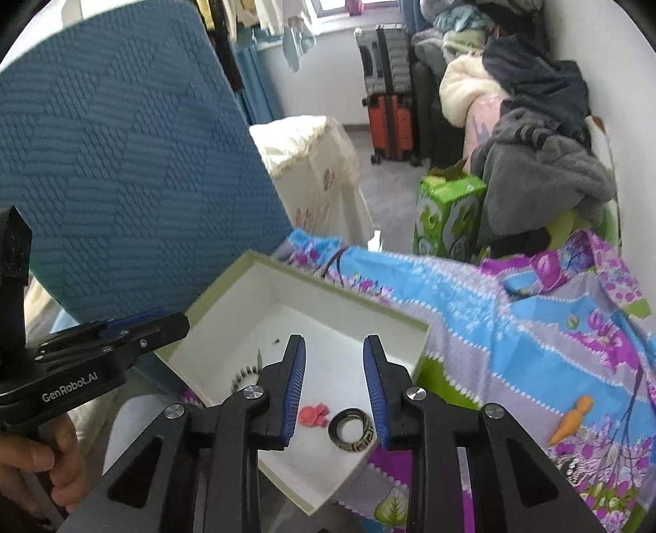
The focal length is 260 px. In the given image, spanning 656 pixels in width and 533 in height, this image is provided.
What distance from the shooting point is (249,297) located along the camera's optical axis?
0.348 m

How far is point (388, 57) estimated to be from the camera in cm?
98.7

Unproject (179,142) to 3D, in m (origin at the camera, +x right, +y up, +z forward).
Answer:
(-0.183, 0.155, 0.260)

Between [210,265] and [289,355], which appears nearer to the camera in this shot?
[289,355]

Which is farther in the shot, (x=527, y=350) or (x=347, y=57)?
(x=347, y=57)

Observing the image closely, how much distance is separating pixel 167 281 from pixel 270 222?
19.7 cm

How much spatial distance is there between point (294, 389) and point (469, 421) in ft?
0.197

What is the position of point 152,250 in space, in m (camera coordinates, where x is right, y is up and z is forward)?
(-0.204, 0.020, 0.257)

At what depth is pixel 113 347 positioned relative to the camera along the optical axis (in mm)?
92

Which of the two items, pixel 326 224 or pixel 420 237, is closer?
pixel 326 224

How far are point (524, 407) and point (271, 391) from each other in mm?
303

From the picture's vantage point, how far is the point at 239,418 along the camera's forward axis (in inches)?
2.43

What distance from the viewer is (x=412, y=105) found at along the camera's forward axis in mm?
1149

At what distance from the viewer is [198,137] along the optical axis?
280 mm

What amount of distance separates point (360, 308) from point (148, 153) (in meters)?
0.293

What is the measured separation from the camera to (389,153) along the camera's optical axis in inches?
56.52

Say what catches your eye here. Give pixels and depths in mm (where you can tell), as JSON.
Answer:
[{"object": "white box", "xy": [230, 289], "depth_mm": 320}, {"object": "patterned bedspread", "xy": [545, 331], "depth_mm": 257}, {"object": "woven patterned bangle", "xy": [351, 430]}]

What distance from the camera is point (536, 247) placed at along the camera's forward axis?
0.472 m
